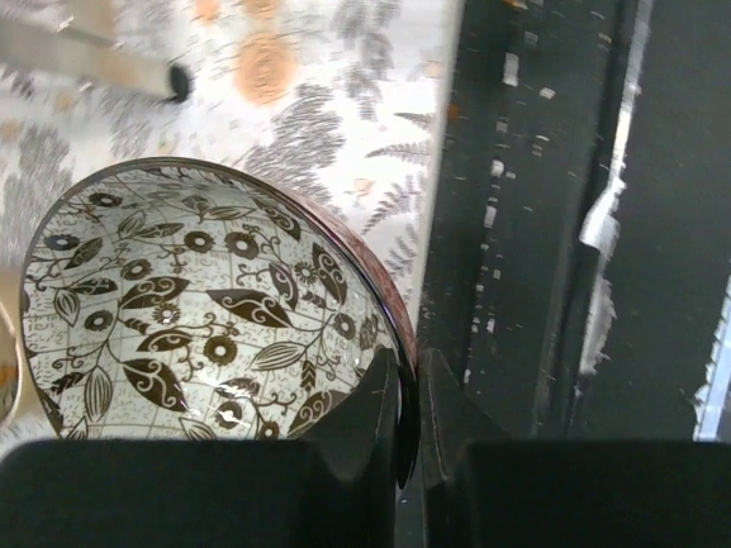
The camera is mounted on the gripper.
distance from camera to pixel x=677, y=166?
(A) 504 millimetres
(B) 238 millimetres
B
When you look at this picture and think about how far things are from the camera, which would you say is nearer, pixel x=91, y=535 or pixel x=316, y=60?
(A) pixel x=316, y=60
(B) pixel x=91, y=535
B
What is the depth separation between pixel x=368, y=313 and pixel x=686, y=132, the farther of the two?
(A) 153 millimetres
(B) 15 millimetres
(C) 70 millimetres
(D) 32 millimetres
C
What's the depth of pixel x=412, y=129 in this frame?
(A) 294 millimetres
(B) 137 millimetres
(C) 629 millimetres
A
